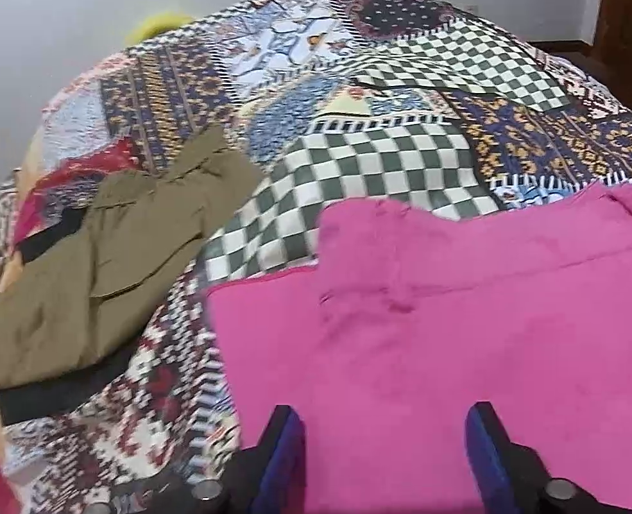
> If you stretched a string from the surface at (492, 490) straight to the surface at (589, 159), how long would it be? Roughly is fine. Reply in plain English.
About 0.35 metres apart.
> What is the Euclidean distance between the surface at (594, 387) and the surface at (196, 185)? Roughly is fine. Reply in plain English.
Around 0.33 metres.
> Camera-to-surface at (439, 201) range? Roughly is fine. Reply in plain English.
About 0.26 metres.
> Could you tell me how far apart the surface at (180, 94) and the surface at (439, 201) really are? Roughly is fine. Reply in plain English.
Best guess: 0.44 metres.
